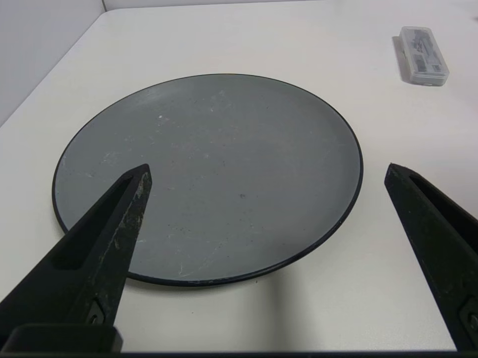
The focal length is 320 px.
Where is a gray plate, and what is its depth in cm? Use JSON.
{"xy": [247, 147], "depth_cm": 26.5}
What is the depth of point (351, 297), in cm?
18.1
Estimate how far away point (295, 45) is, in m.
0.418
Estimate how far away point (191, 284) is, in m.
0.177
